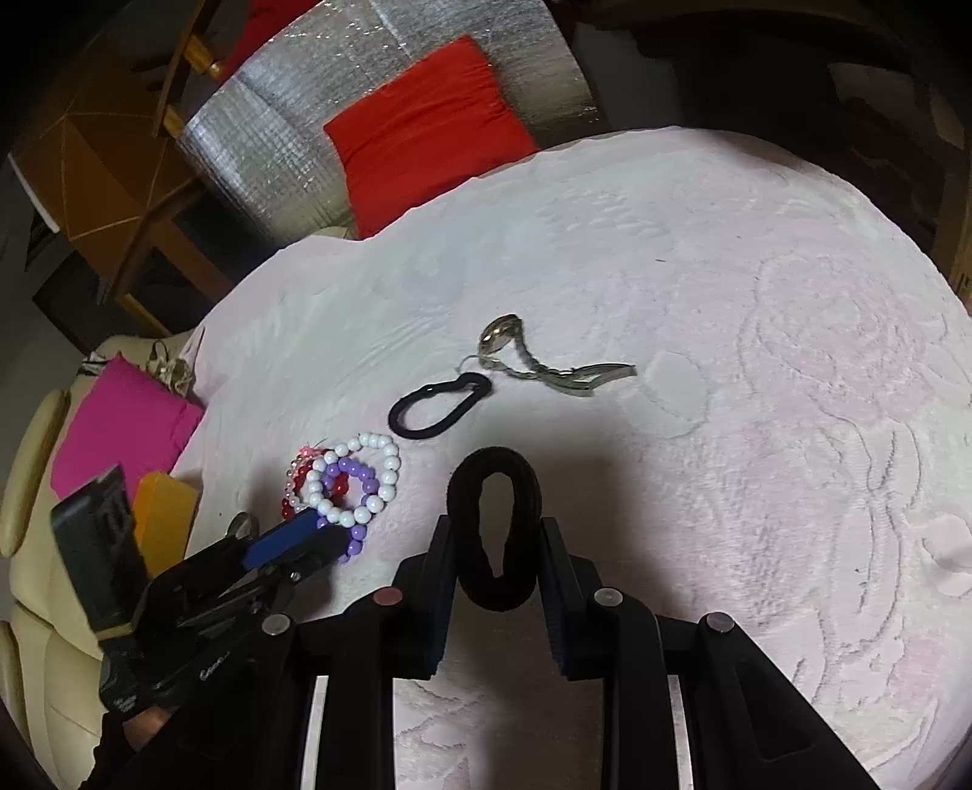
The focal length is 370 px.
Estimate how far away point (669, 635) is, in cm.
6.6
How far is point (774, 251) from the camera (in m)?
0.168
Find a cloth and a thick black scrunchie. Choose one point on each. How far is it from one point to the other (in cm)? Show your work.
Cloth: at (777, 473), depth ≈ 11.9 cm
Thick black scrunchie: at (504, 594), depth ≈ 10.7 cm
Offset across the image ≈ 11.7 cm
Depth offset = 11.9 − 10.7 = 1.2 cm
Distance = √(offset across the image² + depth offset²) = √(11.7² + 1.2²) = 11.8 cm
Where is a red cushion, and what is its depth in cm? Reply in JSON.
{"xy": [440, 124], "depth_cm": 54.4}
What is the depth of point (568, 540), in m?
0.148
